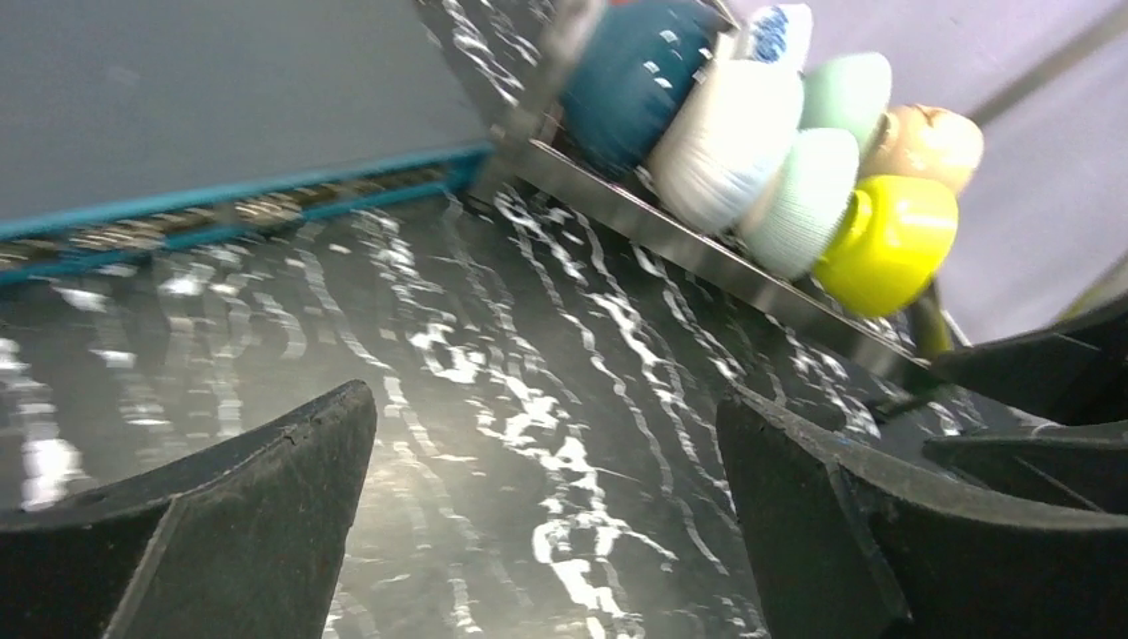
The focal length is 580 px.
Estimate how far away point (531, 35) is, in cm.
51.4
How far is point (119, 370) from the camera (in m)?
0.264
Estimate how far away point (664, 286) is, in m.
0.447
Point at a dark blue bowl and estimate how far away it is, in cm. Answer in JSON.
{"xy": [644, 59], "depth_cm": 34.1}
